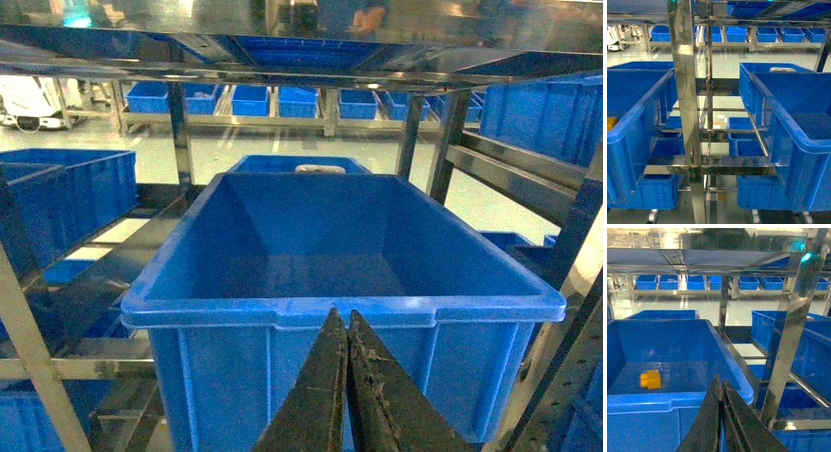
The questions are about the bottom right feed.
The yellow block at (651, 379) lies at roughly 55.7 centimeters from the camera.
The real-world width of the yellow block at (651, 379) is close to 6.0 centimeters.
